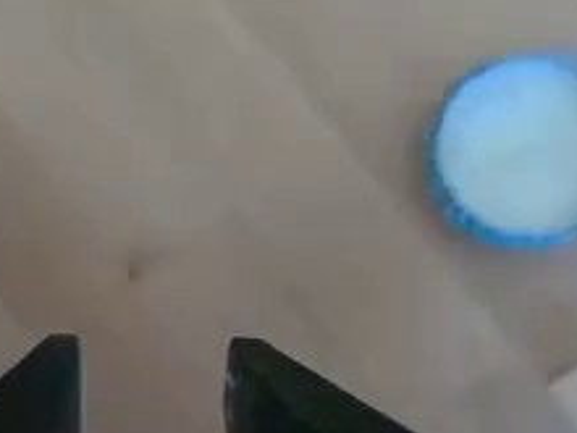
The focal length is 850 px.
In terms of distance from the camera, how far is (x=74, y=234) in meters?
0.325

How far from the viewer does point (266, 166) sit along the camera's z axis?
0.325m

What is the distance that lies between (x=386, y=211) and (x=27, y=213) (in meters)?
0.136

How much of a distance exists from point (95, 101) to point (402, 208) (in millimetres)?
121

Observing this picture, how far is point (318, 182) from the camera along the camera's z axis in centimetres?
32.4

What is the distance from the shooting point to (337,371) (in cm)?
32.1

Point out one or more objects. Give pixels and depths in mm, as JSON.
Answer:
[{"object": "pale round holder", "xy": [531, 145], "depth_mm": 292}]

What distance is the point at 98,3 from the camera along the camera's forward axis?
1.078 feet

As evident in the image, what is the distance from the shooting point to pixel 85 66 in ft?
1.076

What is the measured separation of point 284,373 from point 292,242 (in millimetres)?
229

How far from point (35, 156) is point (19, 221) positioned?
27 millimetres

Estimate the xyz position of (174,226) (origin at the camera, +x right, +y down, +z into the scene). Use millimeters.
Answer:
(-44, 4, 324)

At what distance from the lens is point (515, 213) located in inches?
11.48

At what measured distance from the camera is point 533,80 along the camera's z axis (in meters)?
0.290

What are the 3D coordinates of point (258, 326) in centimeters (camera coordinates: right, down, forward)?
(-1.2, 4.1, 32.2)
